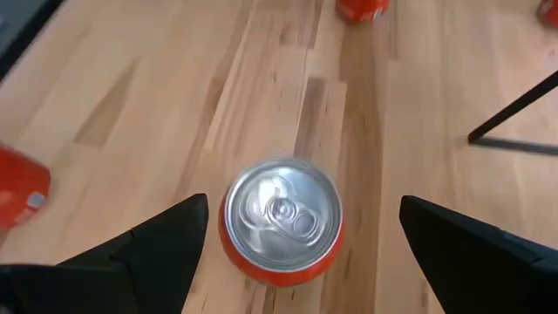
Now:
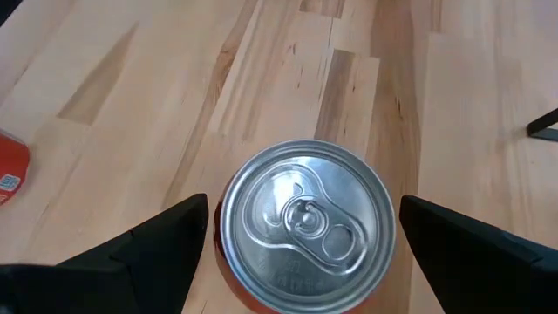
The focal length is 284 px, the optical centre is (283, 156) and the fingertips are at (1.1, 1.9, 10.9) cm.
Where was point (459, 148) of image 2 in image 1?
[413, 155]
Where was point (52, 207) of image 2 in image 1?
[71, 219]
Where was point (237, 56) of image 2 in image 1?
[226, 85]
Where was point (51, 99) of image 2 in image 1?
[67, 127]
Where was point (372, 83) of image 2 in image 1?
[341, 104]
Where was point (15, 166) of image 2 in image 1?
[39, 185]
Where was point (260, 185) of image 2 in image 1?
[251, 188]
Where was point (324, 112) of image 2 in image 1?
[302, 130]
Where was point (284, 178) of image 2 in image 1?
[268, 184]
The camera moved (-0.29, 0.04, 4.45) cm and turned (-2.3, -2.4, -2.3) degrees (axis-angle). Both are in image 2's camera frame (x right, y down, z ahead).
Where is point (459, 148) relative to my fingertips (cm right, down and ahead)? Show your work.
Same point in image 1: (413, 155)
Lens distortion: small
Without the rotation = (413, 155) rotated by (2.3, 2.4, 2.3) degrees = (428, 149)
Shift in x = 428 − 459 = -31 px
Pixels from centre = 428 − 283 = 145 px
Depth = (focal length × move right − pixels from centre × move ahead) / shift = (284 × (-0.29) − 145 × 4.45) / (-31) = (-82.36 − 645.25) / (-31) = -727.61 / (-31) = 23.5 cm
Right of the camera = (x − centre x) × depth / focal length = (459 − 283) × 23.5 / 284 = 14.6 cm
Down from the camera = (y − centre y) × depth / focal length = (148 − 156) × 23.5 / 284 = -0.7 cm
From the fingertips = (right, down, depth) − fingertips = (14.6, -0.7, 23.5) − (1.1, 1.9, 10.9) = (13.5, -2.6, 12.6) cm
Between the fingers? no
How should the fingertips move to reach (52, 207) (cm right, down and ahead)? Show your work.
Same point in image 1: (71, 219)
Lens distortion: small
Without the rotation = (71, 219) rotated by (2.3, 2.4, 2.3) degrees = (88, 197)
Shift in x = 88 − 52 = 36 px
Pixels from centre = 88 − 283 = -195 px
Depth = (focal length × move right − pixels from centre × move ahead) / shift = (284 × (-0.29) − (-195) × 4.45) / 36 = (-82.36 − (-867.75)) / 36 = 785.39 / 36 = 21.8 cm
Right of the camera ≈ -18.0 cm
Down from the camera ≈ 3.9 cm
From the fingertips = (right, down, depth) − fingertips = (-18.0, 3.9, 21.8) − (1.1, 1.9, 10.9) = (-19.1, 2.0, 10.9) cm
Between the fingers? no
